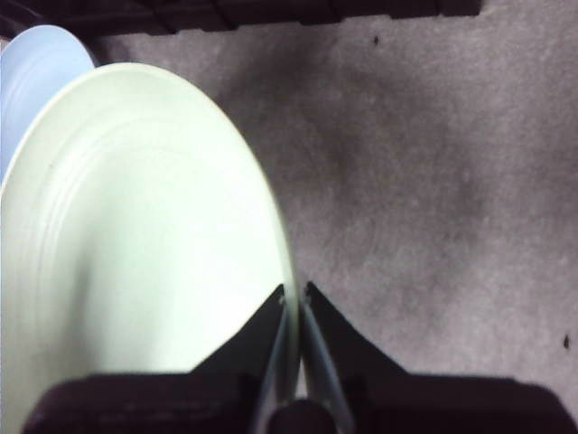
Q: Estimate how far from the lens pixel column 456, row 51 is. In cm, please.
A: 19.7 centimetres
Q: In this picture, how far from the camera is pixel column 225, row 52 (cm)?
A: 26.6 centimetres
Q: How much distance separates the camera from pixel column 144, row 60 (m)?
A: 0.301 metres
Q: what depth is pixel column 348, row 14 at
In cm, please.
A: 22.2 centimetres
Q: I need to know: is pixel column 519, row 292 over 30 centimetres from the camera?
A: no
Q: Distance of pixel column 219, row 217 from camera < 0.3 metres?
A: yes
